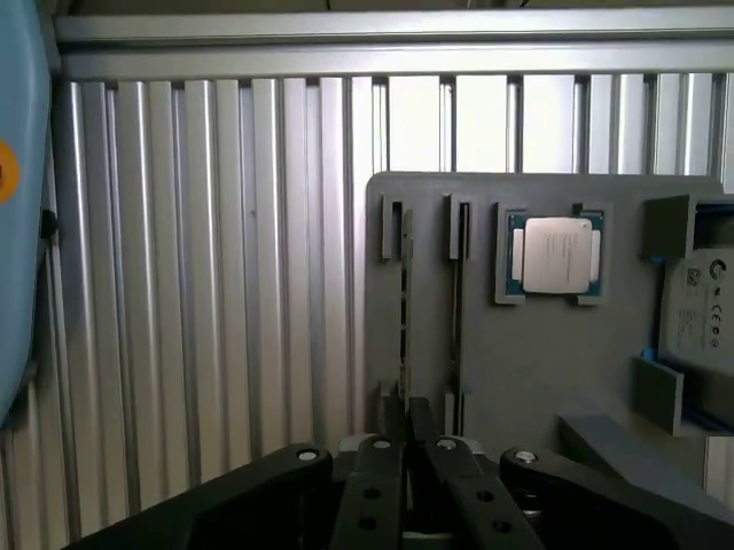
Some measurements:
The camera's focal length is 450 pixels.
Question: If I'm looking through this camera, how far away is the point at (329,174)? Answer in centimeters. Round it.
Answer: Roughly 27 centimeters from the viewpoint.

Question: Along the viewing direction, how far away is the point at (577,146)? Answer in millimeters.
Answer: Somewhere near 268 millimeters.

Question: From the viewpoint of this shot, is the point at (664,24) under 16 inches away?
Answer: Yes

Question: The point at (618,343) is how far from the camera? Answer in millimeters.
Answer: About 266 millimeters.

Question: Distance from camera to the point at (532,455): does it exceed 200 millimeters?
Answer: No

